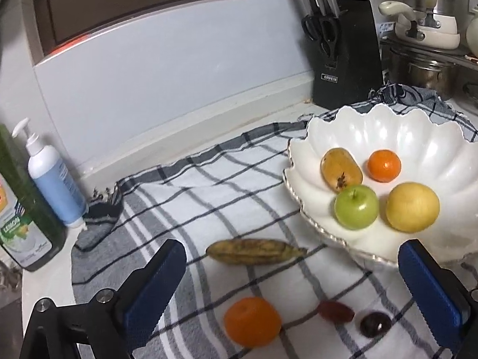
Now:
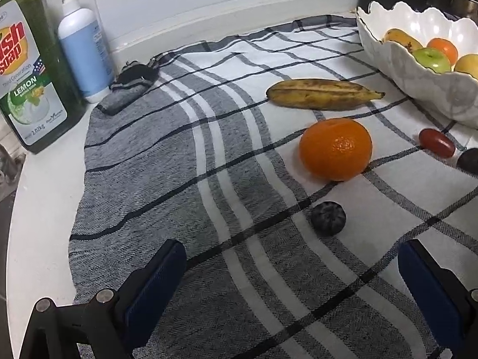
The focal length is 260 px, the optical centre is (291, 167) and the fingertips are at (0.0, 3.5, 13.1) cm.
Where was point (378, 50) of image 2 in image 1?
[302, 198]
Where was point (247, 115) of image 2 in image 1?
[192, 270]
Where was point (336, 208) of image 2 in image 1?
out of view
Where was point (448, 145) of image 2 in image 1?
[346, 313]
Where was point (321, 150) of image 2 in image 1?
[238, 331]
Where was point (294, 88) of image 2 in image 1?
[226, 252]
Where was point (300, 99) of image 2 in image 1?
[232, 261]
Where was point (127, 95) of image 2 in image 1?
[98, 234]
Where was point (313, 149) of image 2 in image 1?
[233, 329]
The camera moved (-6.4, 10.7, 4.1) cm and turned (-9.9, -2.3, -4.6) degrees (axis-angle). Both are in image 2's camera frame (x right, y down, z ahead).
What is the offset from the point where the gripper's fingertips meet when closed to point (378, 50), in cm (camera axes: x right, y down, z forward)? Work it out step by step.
Match in image 1: (302, 198)
Lens distortion: too large to triangulate
Depth by eye ≈ 21.4 cm
Right of the camera ≈ 8.0 cm
Down from the camera ≈ -10.9 cm
From the fingertips = (right, down, depth) - fingertips = (8.0, -10.9, 21.4) - (0.0, 3.5, 13.1) = (8.0, -14.4, 8.3) cm
Would closing now pinch that exact spot? no
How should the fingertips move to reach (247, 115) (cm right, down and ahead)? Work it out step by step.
Match in image 1: (192, 270)
Lens distortion: too large to triangulate
Depth by eye ≈ 23.4 cm
Right of the camera ≈ -4.1 cm
Down from the camera ≈ -4.8 cm
From the fingertips = (right, down, depth) - fingertips = (-4.1, -4.8, 23.4) - (0.0, 3.5, 13.1) = (-4.1, -8.3, 10.3) cm
Would closing now pinch that exact spot? no
